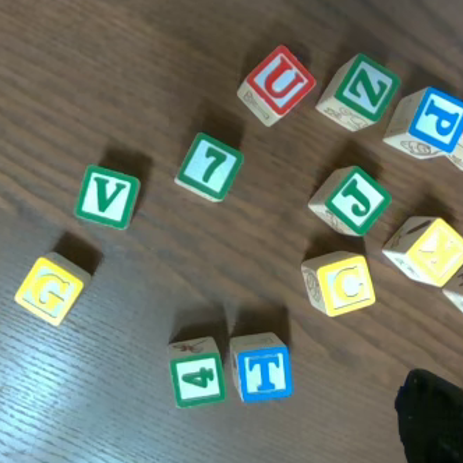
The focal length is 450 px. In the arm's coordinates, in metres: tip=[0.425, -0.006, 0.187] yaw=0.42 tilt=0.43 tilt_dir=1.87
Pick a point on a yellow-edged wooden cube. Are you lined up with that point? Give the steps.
Yellow-edged wooden cube: at (427, 250)
Spot straight below the gripper: (152, 279)
Error right in the picture ~ 0.159 m
Error up in the picture ~ 0.022 m
Picture right, in the arm's axes = (cos(yaw), sin(yaw)) = (cos(0.42), sin(0.42)) = (0.913, 0.408)
Picture up, in the arm's axes = (-sin(yaw), cos(yaw)) = (-0.408, 0.913)
Move = error right * picture right + error up * picture up = 0.159 * (0.913, 0.408) + 0.022 * (-0.408, 0.913) = (0.136, 0.085) m
Target = tip + move = (0.425, -0.006) + (0.136, 0.085) = (0.561, 0.079) m
Length of the move = sqrt(0.136**2 + 0.085**2) = 0.160 m
Lined up (within 0.02 m)? 0.160 >= 0.02, so no
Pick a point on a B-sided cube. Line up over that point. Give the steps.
B-sided cube: at (350, 201)
Spot straight below the gripper: (152, 279)
Error right in the picture ~ 0.112 m
Error up in the picture ~ 0.050 m
Picture right, in the arm's axes = (cos(yaw), sin(yaw)) = (cos(0.42), sin(0.42)) = (0.913, 0.408)
Picture up, in the arm's axes = (-sin(yaw), cos(yaw)) = (-0.408, 0.913)
Move = error right * picture right + error up * picture up = 0.112 * (0.913, 0.408) + 0.050 * (-0.408, 0.913) = (0.082, 0.091) m
Target = tip + move = (0.425, -0.006) + (0.082, 0.091) = (0.507, 0.085) m
Length of the move = sqrt(0.082**2 + 0.091**2) = 0.122 m
Already lined up (within 0.02 m)? 0.122 >= 0.02, so no
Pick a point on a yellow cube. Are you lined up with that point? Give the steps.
Yellow cube: at (55, 282)
Spot straight below the gripper: (152, 279)
Error right in the picture ~ -0.056 m
Error up in the picture ~ 0.002 m
Picture right, in the arm's axes = (cos(yaw), sin(yaw)) = (cos(0.42), sin(0.42)) = (0.913, 0.408)
Picture up, in the arm's axes = (-sin(yaw), cos(yaw)) = (-0.408, 0.913)
Move = error right * picture right + error up * picture up = -0.056 * (0.913, 0.408) + 0.002 * (-0.408, 0.913) = (-0.052, -0.021) m
Target = tip + move = (0.425, -0.006) + (-0.052, -0.021) = (0.373, -0.027) m
Length of the move = sqrt((-0.052)**2 + (-0.021)**2) = 0.056 m
Lined up (within 0.02 m)? 0.056 >= 0.02, so no
